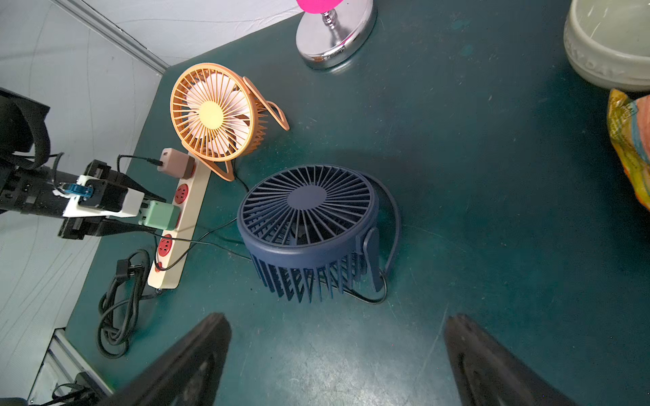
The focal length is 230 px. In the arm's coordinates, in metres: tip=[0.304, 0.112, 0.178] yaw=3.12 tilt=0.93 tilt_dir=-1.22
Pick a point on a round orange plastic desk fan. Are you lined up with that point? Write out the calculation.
Round orange plastic desk fan: pixel (220, 107)
Spot straight below the gripper: (404, 310)
Gap right in the image ≈ -0.227 m
Gap up in the image ≈ 0.259 m
Image right, in the arm's axes = (cos(yaw), sin(yaw)) = (cos(3.12), sin(3.12)) = (-1.000, 0.022)
Image up, in the arm's axes = (-sin(yaw), cos(yaw)) = (-0.022, -1.000)
Move = gap right · image right + gap up · image up = -0.227 · (-1.000, 0.022) + 0.259 · (-0.022, -1.000) = (0.221, -0.264) m
New position = tip + move = (0.304, 0.112) + (0.221, -0.264) = (0.525, -0.152) m
Distance to move = √(0.221² + (-0.264)²) = 0.344 m
Lined up (within 0.02 m)? 0.344 ≥ 0.02, so no
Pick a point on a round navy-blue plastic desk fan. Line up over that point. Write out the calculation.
Round navy-blue plastic desk fan: pixel (308, 213)
Spot straight below the gripper: (404, 310)
Gap right in the image ≈ -0.055 m
Gap up in the image ≈ 0.075 m
Image right, in the arm's axes = (cos(yaw), sin(yaw)) = (cos(3.12), sin(3.12)) = (-1.000, 0.022)
Image up, in the arm's axes = (-sin(yaw), cos(yaw)) = (-0.022, -1.000)
Move = gap right · image right + gap up · image up = -0.055 · (-1.000, 0.022) + 0.075 · (-0.022, -1.000) = (0.053, -0.076) m
New position = tip + move = (0.304, 0.112) + (0.053, -0.076) = (0.357, 0.036) m
Distance to move = √(0.053² + (-0.076)²) = 0.093 m
Lined up before moving (within 0.02 m)? 0.093 ≥ 0.02, so no
